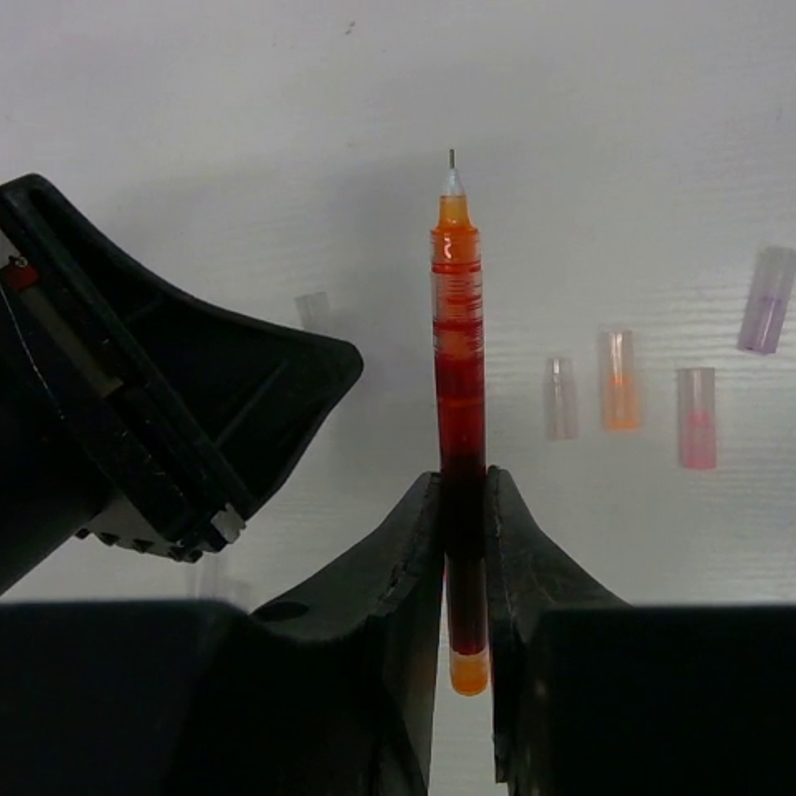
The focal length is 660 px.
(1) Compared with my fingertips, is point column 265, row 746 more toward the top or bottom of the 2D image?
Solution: bottom
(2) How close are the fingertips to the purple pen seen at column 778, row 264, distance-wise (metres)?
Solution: roughly 0.167 m
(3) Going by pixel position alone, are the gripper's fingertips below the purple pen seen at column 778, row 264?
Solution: yes
